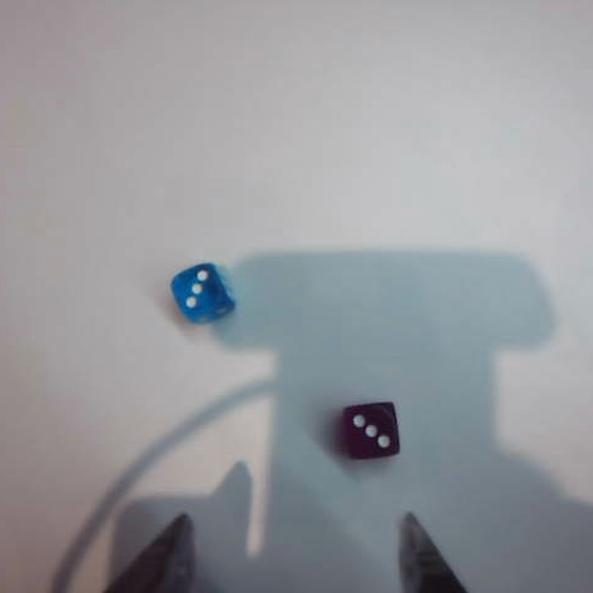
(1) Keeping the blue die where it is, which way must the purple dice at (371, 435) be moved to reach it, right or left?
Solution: Left.
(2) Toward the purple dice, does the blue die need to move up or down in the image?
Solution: Down.
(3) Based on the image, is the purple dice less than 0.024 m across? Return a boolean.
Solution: True
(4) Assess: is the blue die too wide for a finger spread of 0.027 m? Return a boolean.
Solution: False
